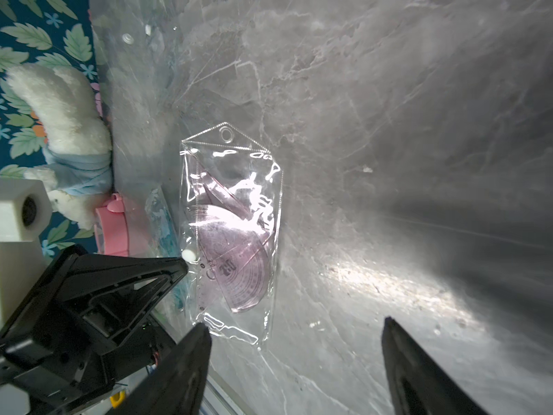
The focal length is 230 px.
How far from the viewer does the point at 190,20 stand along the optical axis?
0.248 m

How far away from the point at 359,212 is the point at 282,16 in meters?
0.139

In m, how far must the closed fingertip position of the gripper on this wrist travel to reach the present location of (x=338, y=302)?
0.072

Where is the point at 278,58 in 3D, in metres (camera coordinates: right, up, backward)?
(0.002, 0.103, -0.170)

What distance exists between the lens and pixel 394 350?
8.2 cm

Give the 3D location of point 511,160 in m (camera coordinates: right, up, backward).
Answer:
(0.096, 0.018, -0.089)

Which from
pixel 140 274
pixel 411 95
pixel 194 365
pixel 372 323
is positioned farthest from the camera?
pixel 140 274

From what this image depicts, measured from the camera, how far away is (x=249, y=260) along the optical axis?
0.732 ft

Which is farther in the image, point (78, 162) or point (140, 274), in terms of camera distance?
point (78, 162)

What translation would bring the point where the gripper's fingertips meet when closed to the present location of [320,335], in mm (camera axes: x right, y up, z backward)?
(27, -40, -76)

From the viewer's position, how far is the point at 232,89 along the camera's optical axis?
211 millimetres

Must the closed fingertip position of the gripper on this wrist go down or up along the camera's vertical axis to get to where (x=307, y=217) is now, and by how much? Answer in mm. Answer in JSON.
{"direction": "up", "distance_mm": 42}

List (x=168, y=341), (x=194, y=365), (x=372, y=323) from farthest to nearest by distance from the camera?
(x=168, y=341), (x=372, y=323), (x=194, y=365)

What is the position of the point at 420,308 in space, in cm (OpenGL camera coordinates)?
(7.7, -5.0, -12.0)

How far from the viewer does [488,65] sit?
0.090 metres

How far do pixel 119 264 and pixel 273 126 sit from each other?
16.7 centimetres

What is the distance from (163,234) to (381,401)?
1.127 feet

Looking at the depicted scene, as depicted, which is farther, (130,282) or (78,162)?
(78,162)

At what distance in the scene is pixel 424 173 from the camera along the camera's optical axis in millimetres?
111

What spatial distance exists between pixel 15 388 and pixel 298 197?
0.694 feet

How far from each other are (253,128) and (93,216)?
0.519m

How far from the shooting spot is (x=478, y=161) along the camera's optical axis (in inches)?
3.79

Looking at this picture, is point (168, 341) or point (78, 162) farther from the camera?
point (78, 162)

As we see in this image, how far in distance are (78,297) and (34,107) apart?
40.8cm

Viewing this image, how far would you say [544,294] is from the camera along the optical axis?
87 millimetres

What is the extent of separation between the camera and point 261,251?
0.209 m

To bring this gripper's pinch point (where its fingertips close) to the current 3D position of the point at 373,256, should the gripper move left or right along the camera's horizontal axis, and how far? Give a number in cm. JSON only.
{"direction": "right", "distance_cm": 5.2}
